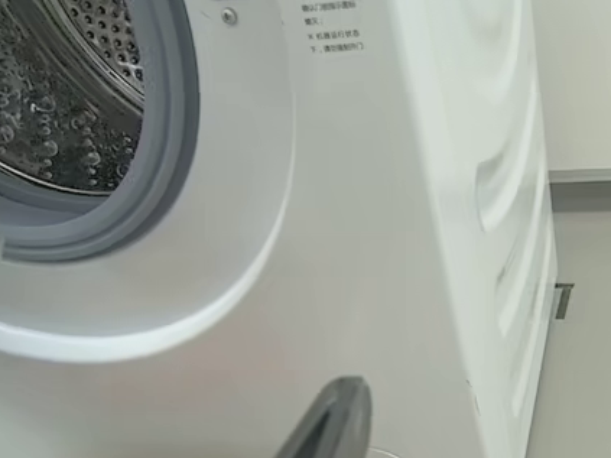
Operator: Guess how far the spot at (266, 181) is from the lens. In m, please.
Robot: Approximately 0.439 m.
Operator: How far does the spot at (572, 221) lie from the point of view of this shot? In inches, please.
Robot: Somewhere near 38.9 in.
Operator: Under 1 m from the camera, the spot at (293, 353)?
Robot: yes
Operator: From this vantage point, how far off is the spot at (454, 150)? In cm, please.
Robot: Approximately 42.3 cm.
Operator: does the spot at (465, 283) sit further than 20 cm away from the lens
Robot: yes
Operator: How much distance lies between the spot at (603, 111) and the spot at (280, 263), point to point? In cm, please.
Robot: I get 63.8 cm.
